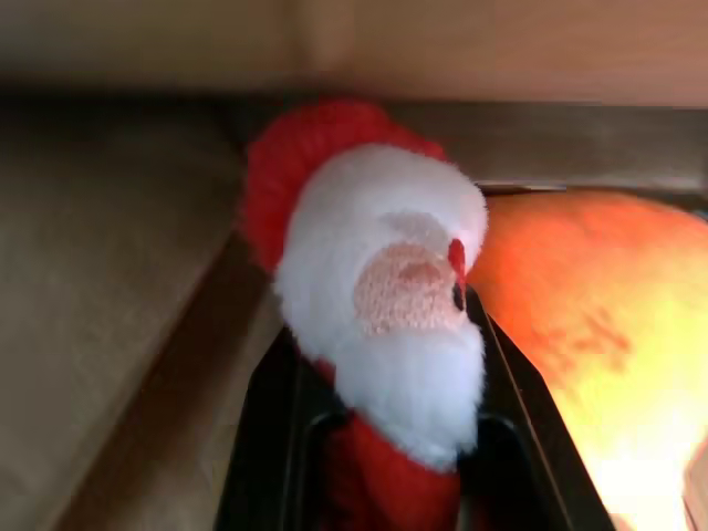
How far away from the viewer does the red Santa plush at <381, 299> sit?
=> 5.8 cm
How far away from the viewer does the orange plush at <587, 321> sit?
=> 9.2 cm
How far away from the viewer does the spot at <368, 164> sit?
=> 6.9 cm
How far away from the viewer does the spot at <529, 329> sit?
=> 9.0 cm
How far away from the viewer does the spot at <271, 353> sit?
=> 6.7 cm
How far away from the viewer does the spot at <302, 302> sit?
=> 6.4 cm
